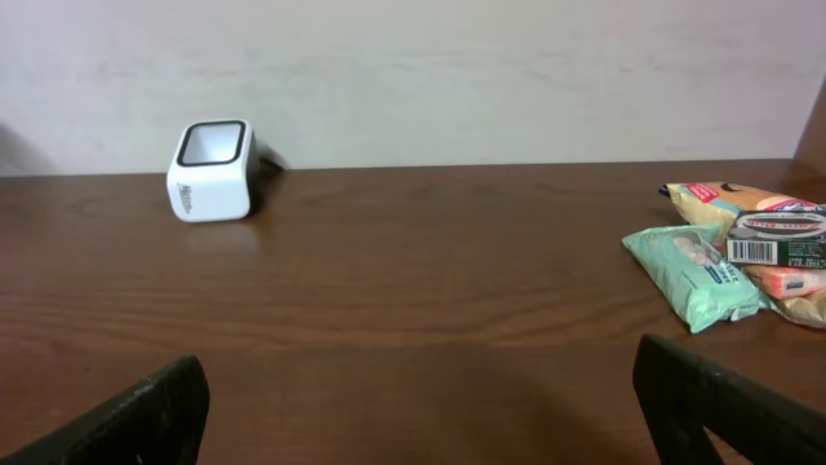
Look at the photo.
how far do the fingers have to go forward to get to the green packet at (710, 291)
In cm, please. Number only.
20.3
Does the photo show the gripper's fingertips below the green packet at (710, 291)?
yes
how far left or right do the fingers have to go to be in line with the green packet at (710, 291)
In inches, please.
9.1 to the right
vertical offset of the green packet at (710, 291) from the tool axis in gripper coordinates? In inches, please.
4.1 down
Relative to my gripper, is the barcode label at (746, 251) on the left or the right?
right
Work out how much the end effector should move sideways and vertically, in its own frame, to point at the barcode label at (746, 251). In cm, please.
26.5 to the right / 8.0 down
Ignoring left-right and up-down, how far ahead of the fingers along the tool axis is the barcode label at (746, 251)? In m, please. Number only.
0.221
